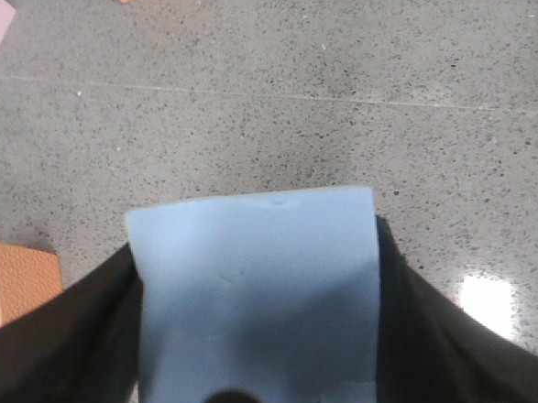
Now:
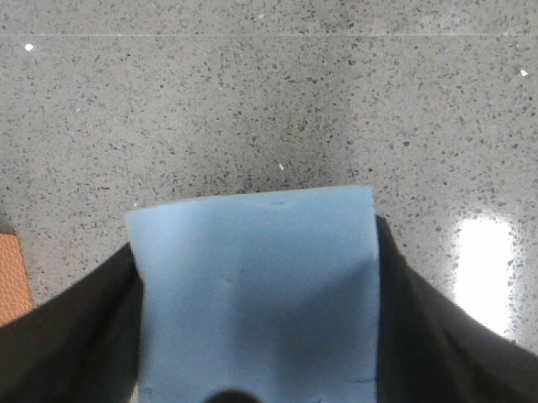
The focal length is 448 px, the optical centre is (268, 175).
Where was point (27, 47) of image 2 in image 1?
[78, 93]
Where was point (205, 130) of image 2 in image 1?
[227, 172]
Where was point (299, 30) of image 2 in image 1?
[310, 94]
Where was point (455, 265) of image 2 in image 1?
hidden
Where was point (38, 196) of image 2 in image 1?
[78, 221]
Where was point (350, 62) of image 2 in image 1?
[352, 123]
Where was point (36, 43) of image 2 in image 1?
[86, 90]
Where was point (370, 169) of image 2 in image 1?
hidden
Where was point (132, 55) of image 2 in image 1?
[168, 105]
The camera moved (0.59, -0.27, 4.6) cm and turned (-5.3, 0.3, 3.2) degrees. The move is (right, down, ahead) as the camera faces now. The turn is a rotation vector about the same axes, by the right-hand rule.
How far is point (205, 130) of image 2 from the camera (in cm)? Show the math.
In image 1: (227, 172)
Lens distortion: small
With the camera's turn undone = (227, 172) rotated by (5.3, -0.3, -3.2) degrees = (223, 133)
Disparity in x = 223 − 205 = 18 px
Pixels from centre = 223 − 268 = -45 px
Depth = (focal length × move right − pixels from centre × move ahead) ÷ disparity = (448 × 0.59 − (-45) × 4.6) ÷ 18 = (264.32 − (-207)) ÷ 18 = 471.32 ÷ 18 = 26.2 cm
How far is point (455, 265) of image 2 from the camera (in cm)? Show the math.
In image 1: hidden, so can't triangulate
Depth ≈ 22.4 cm
